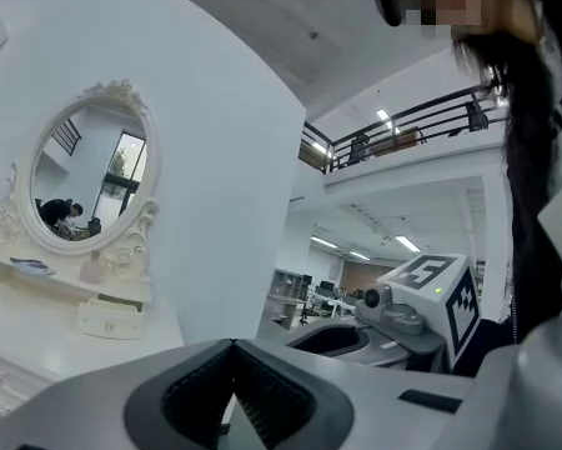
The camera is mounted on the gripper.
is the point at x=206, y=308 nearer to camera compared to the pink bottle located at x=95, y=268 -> No
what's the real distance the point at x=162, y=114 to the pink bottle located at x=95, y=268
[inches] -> 25.5 in
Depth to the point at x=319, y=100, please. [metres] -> 4.129 m
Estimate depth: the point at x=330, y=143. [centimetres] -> 382.6 cm
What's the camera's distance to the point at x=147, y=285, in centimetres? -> 55.0 cm
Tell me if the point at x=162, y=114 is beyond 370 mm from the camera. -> Yes
